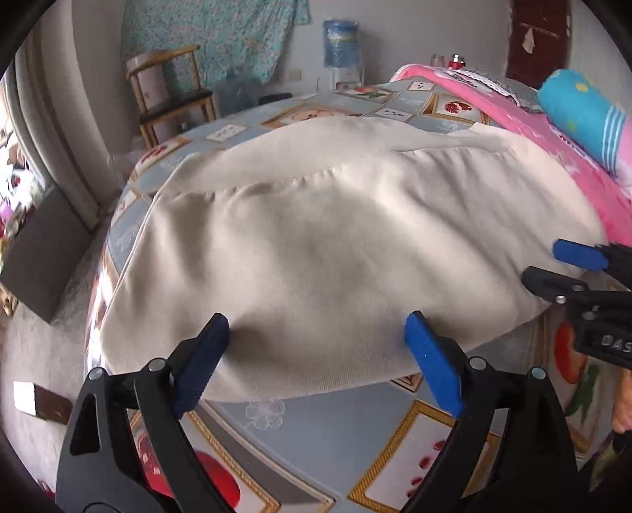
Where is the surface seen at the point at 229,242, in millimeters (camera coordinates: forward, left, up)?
(156, 60, 6)

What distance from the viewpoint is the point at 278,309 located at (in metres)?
0.12

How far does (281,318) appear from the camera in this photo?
0.385 ft

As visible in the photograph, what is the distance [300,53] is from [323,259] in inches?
74.53

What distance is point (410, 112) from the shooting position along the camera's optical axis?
378 mm

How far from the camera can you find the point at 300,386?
99 mm

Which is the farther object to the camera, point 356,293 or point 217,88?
point 217,88

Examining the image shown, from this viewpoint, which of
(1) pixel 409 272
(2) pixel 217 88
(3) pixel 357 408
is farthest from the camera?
(2) pixel 217 88

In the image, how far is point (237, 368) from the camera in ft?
0.33

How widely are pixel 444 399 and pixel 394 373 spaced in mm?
41

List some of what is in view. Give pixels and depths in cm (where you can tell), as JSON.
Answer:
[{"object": "blue pillow", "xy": [581, 115]}, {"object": "wooden chair", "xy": [170, 94], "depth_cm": 122.3}, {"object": "patterned bed cover", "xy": [331, 425], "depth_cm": 10.3}, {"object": "large cream garment", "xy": [336, 245], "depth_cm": 14.7}, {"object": "hanging patterned cloth", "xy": [213, 35]}, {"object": "water dispenser", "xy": [339, 43]}]

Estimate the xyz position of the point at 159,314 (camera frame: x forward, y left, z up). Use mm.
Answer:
(117, 93, -37)

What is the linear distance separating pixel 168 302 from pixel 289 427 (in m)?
0.10

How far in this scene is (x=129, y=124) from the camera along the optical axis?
1075 millimetres

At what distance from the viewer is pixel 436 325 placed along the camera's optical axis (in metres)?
0.11

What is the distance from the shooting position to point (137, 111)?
113.5cm

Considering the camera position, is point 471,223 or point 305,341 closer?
point 305,341

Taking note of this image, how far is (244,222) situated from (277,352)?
95mm
